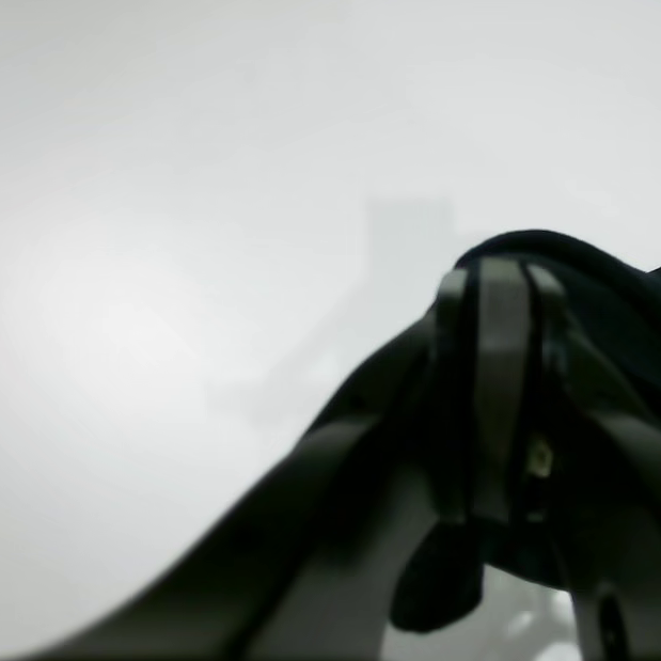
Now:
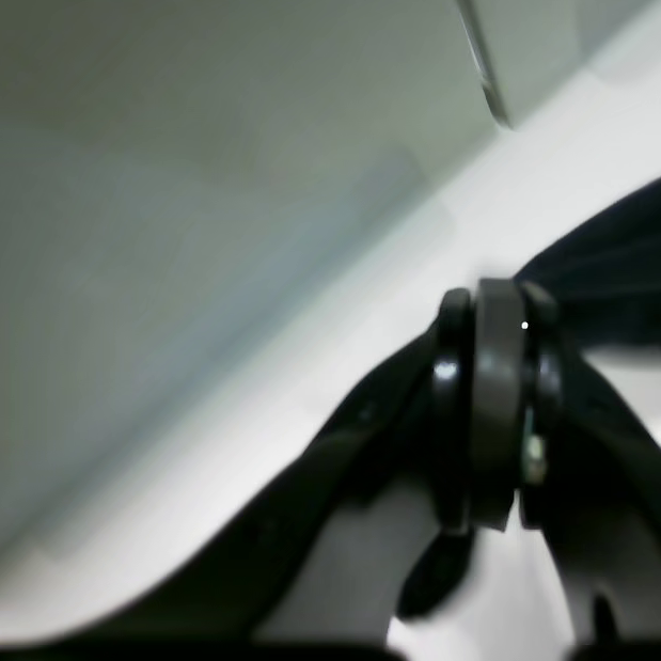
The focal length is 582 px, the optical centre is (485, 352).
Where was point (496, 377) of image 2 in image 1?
moved
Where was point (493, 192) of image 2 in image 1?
out of view
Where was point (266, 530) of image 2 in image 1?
on the gripper
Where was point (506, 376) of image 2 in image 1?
moved
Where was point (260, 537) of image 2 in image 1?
on the gripper
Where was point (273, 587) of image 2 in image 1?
on the gripper
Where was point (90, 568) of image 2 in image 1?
out of view
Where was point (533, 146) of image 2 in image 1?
out of view
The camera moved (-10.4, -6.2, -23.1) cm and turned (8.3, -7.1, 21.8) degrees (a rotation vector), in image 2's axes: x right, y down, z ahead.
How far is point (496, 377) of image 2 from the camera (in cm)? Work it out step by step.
Same point in image 1: it moved, so can't triangulate
Depth ≈ 9.4 cm
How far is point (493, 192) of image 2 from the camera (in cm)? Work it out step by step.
Same point in image 1: out of view, so can't triangulate
Depth ≈ 33.3 cm
